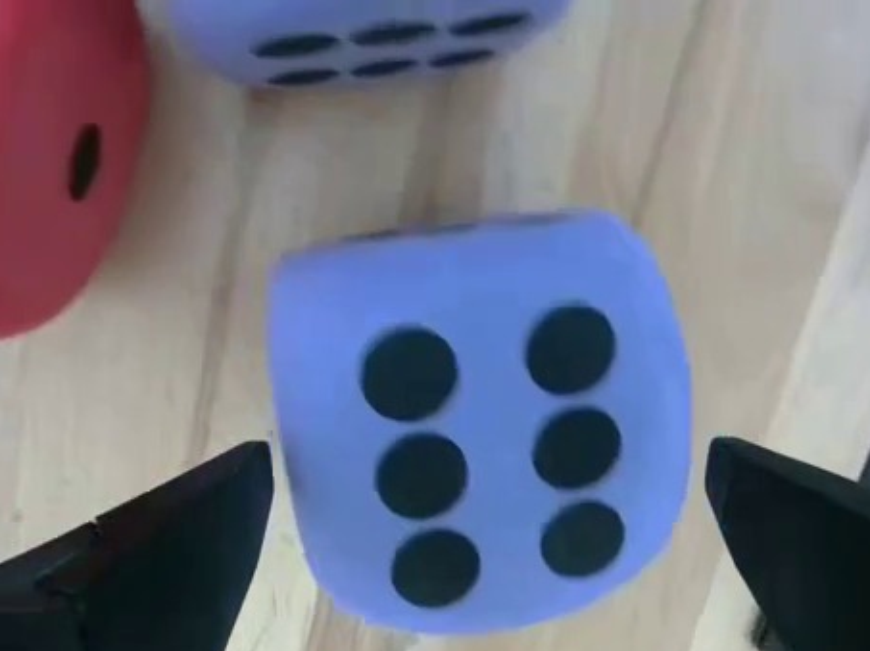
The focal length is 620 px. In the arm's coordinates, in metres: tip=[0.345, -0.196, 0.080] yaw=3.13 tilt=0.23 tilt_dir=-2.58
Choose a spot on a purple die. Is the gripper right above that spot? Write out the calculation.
Purple die: at (473, 415)
Going straight down, the gripper lands at: (489, 460)
Error right in the picture ≈ -0.004 m
Error up in the picture ≈ 0.011 m
Picture right, in the arm's axes = (cos(yaw), sin(yaw)) = (cos(3.13), sin(3.13)) = (-1.000, 0.012)
Picture up, in the arm's axes = (-sin(yaw), cos(yaw)) = (-0.012, -1.000)
Move = error right · picture right + error up · picture up = -0.004 · (-1.000, 0.012) + 0.011 · (-0.012, -1.000) = (0.004, -0.011) m
New position = tip + move = (0.345, -0.196) + (0.004, -0.011) = (0.349, -0.207) m
Length of the move = √(0.004² + (-0.011)²) = 0.012 m
Lined up (within 0.02 m)? 0.012 < 0.02, so yes
